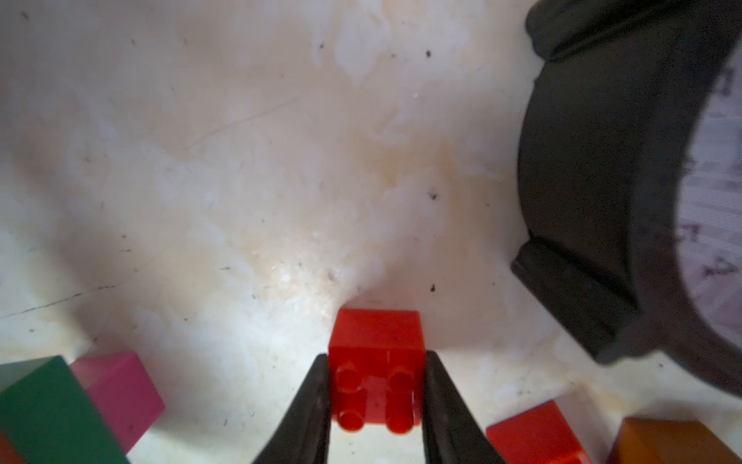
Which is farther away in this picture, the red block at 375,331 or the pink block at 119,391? the pink block
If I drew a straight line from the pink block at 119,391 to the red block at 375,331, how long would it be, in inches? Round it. about 4 inches
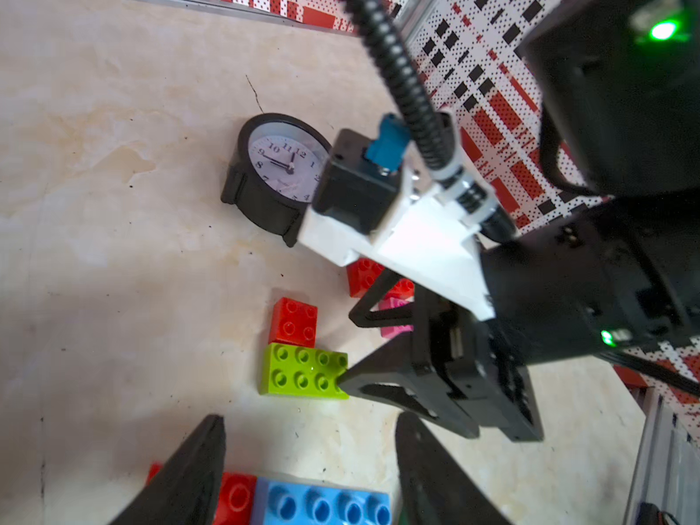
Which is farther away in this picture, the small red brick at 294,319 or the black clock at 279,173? the black clock
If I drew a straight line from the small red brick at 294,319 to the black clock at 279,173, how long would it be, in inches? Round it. about 5 inches
